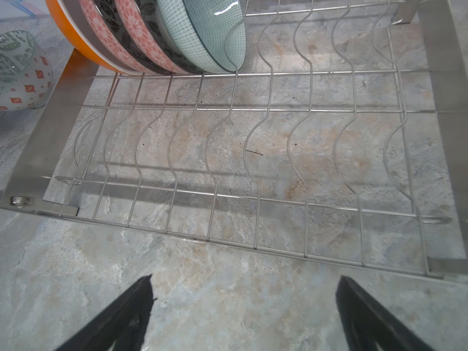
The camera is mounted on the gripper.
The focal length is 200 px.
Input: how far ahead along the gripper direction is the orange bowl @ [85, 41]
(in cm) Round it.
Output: 15 cm
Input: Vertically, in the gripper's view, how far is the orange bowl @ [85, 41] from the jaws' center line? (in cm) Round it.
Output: 11 cm up
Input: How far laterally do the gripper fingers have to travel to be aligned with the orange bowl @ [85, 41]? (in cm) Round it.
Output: 14 cm left
